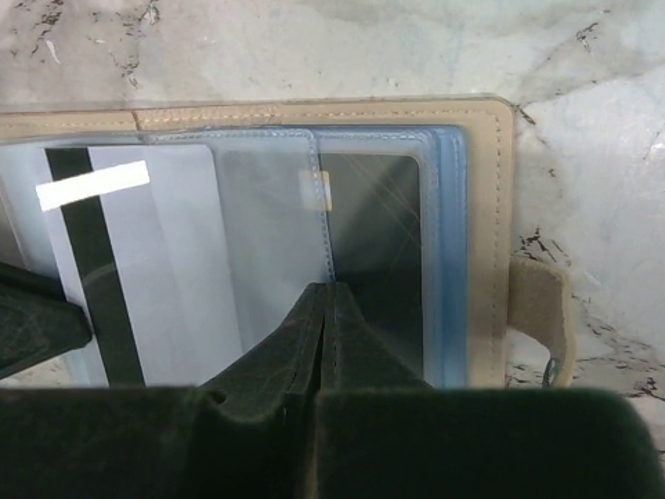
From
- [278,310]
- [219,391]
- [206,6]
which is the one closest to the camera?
[219,391]

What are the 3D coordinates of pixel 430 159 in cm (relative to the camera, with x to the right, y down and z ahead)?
(2.3, -2.1, 12.7)

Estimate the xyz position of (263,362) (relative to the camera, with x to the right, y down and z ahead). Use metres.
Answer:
(-0.011, 0.019, 0.091)

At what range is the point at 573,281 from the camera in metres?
0.14

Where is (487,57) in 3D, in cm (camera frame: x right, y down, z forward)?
(3.6, -4.4, 12.1)

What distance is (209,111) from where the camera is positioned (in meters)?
0.15

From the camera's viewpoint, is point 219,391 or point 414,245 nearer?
point 219,391

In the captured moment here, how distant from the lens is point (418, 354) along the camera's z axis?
0.499 ft

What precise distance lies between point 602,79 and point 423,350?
8.2 centimetres

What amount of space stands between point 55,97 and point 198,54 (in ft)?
0.17

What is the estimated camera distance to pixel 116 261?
16.9 centimetres

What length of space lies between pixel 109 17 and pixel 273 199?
0.07 m

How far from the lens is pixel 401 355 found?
153 millimetres

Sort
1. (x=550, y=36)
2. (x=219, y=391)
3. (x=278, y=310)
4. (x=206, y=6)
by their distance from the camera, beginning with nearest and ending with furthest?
(x=219, y=391), (x=550, y=36), (x=206, y=6), (x=278, y=310)

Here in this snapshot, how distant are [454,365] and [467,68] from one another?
7.9cm

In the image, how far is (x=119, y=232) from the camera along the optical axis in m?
0.16

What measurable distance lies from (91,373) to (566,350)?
0.16 meters

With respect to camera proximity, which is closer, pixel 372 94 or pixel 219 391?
pixel 219 391

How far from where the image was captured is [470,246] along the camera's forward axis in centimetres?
13.8

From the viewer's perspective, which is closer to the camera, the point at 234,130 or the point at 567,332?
the point at 567,332

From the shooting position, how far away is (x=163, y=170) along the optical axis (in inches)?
6.01

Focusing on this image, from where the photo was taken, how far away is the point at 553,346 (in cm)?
12.9
